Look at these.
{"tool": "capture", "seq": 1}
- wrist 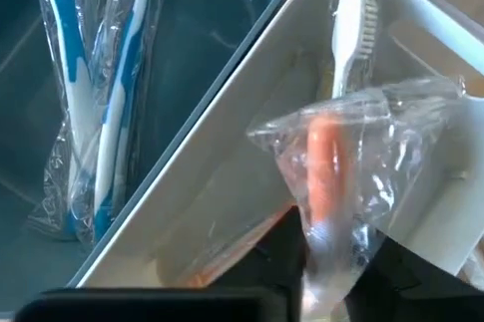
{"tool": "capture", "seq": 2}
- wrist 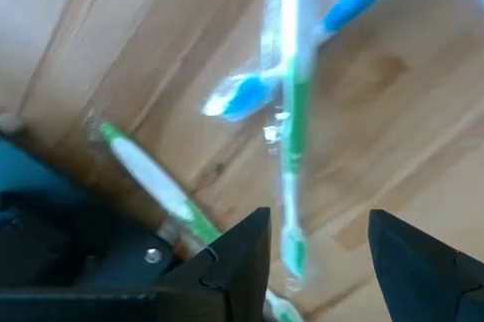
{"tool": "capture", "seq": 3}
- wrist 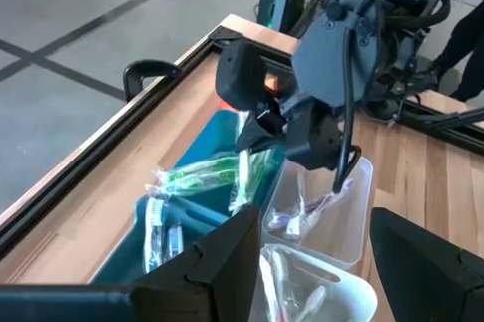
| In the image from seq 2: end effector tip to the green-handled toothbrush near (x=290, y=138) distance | 66 millimeters |
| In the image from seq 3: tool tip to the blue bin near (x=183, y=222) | 311 millimeters |
